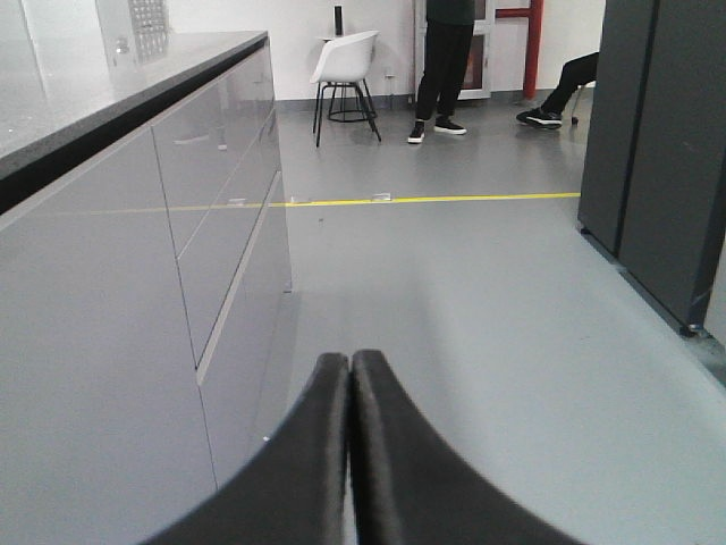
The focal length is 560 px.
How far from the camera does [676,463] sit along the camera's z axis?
1.278m

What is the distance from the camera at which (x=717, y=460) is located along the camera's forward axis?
1.281 metres

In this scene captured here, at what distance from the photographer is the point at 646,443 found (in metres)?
1.338

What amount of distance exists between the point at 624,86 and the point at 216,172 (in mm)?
1643

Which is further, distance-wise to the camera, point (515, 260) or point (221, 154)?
point (515, 260)

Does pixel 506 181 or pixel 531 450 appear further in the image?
pixel 506 181

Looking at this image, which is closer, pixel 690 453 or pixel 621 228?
pixel 690 453

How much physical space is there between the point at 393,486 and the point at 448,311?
1.878m

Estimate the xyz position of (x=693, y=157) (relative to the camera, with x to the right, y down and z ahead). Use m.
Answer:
(0.987, -0.259, 1.619)

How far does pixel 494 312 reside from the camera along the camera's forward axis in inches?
74.63

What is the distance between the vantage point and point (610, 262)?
7.201 feet

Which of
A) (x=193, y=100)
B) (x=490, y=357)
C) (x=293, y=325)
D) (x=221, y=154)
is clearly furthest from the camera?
(x=293, y=325)

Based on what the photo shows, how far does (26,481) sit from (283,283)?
1.436 meters

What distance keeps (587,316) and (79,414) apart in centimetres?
170.2

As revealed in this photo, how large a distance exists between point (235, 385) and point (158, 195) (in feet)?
1.700

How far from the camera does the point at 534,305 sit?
1.926 m

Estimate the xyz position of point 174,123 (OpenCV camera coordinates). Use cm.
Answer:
(-24.0, -17.2, 77.7)

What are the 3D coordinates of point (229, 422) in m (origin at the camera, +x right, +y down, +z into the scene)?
(-0.221, 0.326, 1.051)

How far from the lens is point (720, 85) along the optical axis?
1482mm

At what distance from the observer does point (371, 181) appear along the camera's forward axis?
10.770 ft

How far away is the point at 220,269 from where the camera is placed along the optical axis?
1.007m

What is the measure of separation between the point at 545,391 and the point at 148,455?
3.809 ft

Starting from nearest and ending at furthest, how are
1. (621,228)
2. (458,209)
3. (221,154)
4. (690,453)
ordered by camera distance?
1. (221,154)
2. (690,453)
3. (621,228)
4. (458,209)
